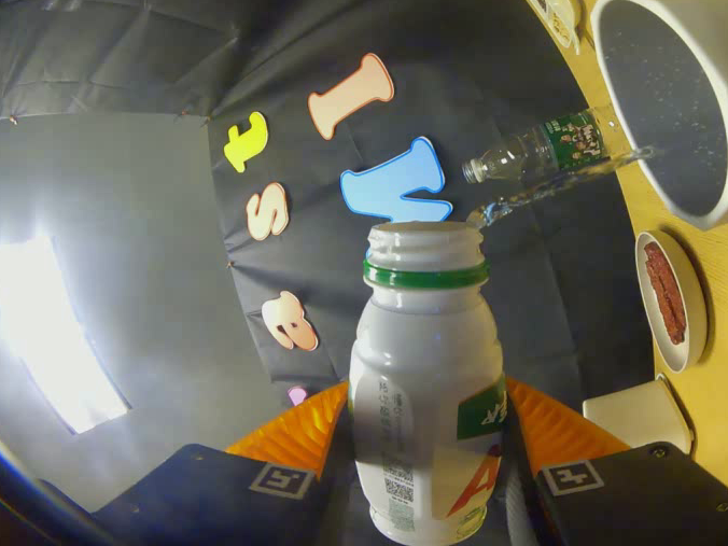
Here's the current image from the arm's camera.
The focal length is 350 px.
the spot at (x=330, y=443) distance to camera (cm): 9.5
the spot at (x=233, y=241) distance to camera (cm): 131.9
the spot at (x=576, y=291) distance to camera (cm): 62.1
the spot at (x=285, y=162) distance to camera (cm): 104.1
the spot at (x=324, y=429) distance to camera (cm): 10.3
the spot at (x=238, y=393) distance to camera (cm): 155.9
